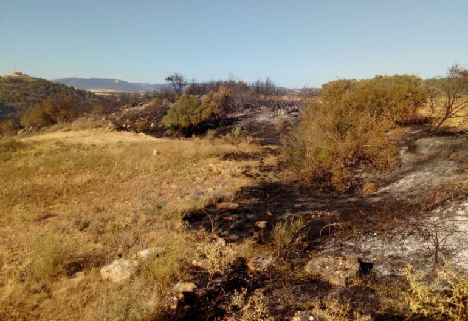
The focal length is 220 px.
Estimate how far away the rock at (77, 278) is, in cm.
335.7
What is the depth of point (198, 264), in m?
3.627
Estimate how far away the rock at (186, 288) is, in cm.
307.4
